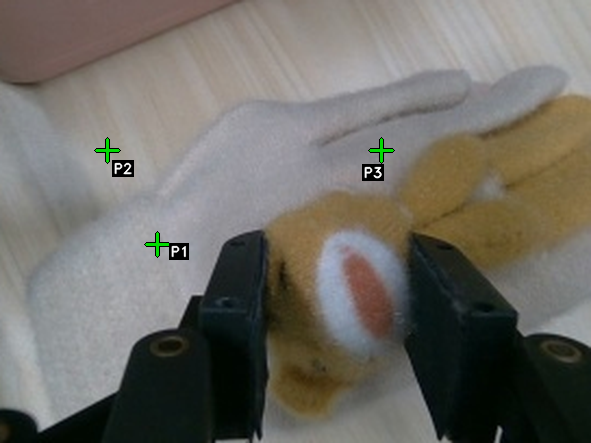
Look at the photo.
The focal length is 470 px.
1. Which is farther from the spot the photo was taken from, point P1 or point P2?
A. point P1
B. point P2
B.
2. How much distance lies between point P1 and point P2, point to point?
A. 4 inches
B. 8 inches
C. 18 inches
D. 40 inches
A.
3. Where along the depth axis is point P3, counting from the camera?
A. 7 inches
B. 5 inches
B.
